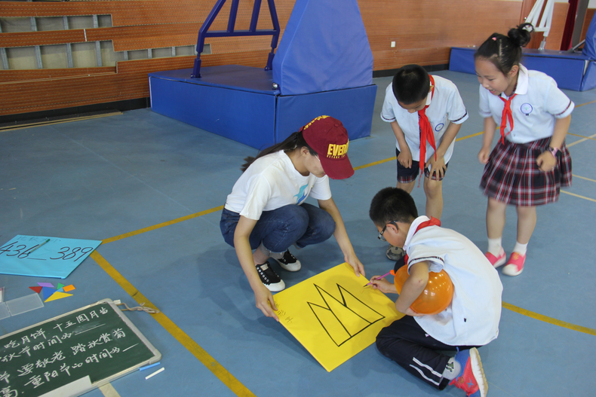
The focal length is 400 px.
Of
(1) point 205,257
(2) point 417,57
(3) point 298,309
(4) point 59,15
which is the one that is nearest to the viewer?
(3) point 298,309

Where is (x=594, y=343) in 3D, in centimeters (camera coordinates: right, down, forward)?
(108, 53, 145)

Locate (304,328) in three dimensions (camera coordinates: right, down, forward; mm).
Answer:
(23, 465, 1421)

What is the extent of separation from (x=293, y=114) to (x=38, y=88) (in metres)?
2.85

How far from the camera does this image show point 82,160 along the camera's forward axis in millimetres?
3098

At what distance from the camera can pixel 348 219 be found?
231 cm

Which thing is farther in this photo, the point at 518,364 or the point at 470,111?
the point at 470,111

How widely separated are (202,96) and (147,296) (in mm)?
2669

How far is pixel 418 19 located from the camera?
25.0 ft

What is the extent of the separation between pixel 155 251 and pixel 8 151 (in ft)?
7.16

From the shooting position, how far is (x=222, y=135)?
3.86m

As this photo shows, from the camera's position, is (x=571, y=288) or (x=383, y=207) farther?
(x=571, y=288)

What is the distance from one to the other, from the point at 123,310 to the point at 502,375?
4.52ft

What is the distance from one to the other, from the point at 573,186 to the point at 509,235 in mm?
1072

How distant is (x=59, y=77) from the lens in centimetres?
425

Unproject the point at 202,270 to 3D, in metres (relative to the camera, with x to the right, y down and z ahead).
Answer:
(-0.44, 0.33, 1.83)

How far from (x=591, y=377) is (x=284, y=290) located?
1087 mm

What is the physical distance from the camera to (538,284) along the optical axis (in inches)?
70.1

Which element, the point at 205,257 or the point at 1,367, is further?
the point at 205,257

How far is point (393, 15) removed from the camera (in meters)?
7.17

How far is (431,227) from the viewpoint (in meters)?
1.28

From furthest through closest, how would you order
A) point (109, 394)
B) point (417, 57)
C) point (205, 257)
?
point (417, 57) > point (205, 257) > point (109, 394)

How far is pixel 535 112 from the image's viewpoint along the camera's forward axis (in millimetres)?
1629
